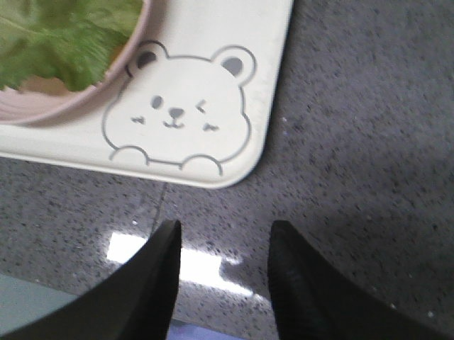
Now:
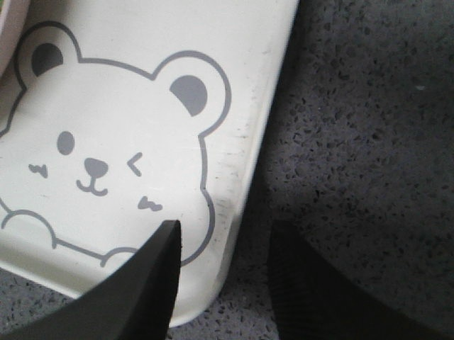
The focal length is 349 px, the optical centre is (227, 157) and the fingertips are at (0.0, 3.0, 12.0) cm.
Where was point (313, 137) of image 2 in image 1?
[303, 79]
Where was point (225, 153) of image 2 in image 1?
[255, 93]
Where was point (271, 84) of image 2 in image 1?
[279, 55]
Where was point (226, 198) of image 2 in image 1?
[257, 116]
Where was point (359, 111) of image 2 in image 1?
[326, 64]
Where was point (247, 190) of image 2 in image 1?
[269, 109]
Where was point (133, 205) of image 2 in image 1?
[201, 129]
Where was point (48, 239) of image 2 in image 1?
[143, 160]
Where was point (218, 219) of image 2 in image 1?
[253, 128]
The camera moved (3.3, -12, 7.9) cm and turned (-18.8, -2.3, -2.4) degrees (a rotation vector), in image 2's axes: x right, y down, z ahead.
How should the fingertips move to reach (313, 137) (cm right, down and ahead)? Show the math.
Match in image 1: (303, 79)
Lens distortion: small
Corrected for the turn = (303, 79) rotated by (18.8, 2.3, 2.4) degrees = (336, -53)
Parallax in y = -53 − 137 = -190 px
Pixels from centre = -53 − 157 = -210 px
Depth = (focal length × move down − pixels from centre × move ahead) ÷ parallax = (349 × (-12) − (-210) × 7.9) ÷ (-190) = (-4188 − (-1659)) ÷ (-190) = -2529 ÷ (-190) = 13.3 cm
Right of the camera = (x − centre x) × depth ÷ focal length = (313 − 227) × 13.3 ÷ 349 = 3.3 cm
Down from the camera = (y − centre y) × depth ÷ focal length = (137 − 157) × 13.3 ÷ 349 = -0.8 cm
Offset = (right, down, depth) − fingertips = (3.3, -0.8, 13.3) − (0.0, 3.0, 12.0) = (3.3, -3.8, 1.3) cm
If I closed now, would that point be between the fingertips? no
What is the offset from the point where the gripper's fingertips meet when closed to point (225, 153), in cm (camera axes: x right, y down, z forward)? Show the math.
Match in image 1: (255, 93)
Lens distortion: small
Corrected for the turn = (255, 93) rotated by (18.8, 2.3, 2.4) degrees = (279, -37)
Parallax in y = -37 − 153 = -190 px
Pixels from centre = -37 − 157 = -194 px
Depth = (focal length × move down − pixels from centre × move ahead) ÷ parallax = (349 × (-12) − (-194) × 7.9) ÷ (-190) = (-4188 − (-1532.6)) ÷ (-190) = -2655.4 ÷ (-190) = 14.0 cm
Right of the camera = (x − centre x) × depth ÷ focal length = (225 − 227) × 14.0 ÷ 349 = -0.1 cm
Down from the camera = (y − centre y) × depth ÷ focal length = (153 − 157) × 14.0 ÷ 349 = -0.2 cm
Offset = (right, down, depth) − fingertips = (-0.1, -0.2, 14.0) − (0.0, 3.0, 12.0) = (-0.1, -3.2, 2.0) cm
If I closed now, would that point be between the fingertips? no
